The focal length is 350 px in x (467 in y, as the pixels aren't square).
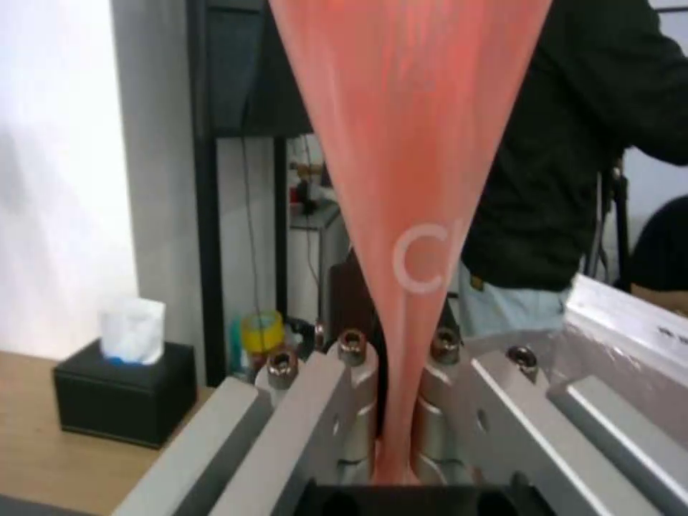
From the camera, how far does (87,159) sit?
27.00 inches

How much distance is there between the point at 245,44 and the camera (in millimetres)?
768

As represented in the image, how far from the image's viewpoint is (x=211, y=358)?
0.894m

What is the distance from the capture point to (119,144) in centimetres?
66.7

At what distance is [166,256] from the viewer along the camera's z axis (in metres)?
0.811

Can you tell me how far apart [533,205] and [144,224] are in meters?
0.914

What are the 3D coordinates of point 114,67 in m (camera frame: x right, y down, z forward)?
(-0.425, -0.267, 0.639)

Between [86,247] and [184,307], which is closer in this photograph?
[86,247]

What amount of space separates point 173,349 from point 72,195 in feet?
1.058

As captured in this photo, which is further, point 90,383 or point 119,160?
point 119,160

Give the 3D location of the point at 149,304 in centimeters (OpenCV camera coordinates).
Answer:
(-36.0, 6.3, 64.2)

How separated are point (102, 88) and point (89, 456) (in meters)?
0.494

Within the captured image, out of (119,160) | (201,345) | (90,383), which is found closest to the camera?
(90,383)

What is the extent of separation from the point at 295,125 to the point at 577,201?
76.9cm

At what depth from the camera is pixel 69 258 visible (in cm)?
74.4

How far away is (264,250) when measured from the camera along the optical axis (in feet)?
4.207

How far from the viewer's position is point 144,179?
2.392 feet
